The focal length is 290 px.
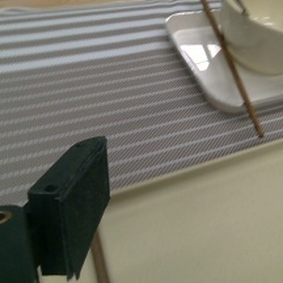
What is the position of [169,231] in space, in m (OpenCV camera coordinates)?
(0.019, 0.059, 0.187)

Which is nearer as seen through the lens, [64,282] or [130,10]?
[64,282]

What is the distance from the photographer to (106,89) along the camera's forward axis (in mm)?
269

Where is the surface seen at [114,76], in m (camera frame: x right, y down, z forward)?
(-0.025, -0.063, 0.281)

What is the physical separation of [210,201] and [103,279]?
8.7 cm

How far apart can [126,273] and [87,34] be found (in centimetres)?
25.1

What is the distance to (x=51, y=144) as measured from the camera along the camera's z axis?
0.231 meters

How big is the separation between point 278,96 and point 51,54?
226 mm

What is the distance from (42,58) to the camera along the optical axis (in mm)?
294

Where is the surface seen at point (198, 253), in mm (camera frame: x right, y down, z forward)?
(37, 72, 179)

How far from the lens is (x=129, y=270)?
0.568 feet

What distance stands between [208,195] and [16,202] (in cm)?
13.2

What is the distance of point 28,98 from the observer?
0.260 meters

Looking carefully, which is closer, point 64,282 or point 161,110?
point 64,282

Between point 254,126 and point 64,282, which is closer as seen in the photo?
point 64,282

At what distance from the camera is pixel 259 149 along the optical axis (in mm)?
216

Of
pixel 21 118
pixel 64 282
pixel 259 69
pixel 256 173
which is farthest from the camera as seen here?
pixel 259 69

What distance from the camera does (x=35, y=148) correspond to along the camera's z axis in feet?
0.750

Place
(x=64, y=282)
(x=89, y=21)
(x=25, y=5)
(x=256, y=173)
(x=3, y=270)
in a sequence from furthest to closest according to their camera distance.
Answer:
(x=25, y=5), (x=89, y=21), (x=256, y=173), (x=64, y=282), (x=3, y=270)

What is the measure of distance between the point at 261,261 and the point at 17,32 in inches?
12.59

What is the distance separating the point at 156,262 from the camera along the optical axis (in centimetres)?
17.6

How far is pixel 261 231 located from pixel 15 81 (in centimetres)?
24.4

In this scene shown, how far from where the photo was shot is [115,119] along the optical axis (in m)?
0.248
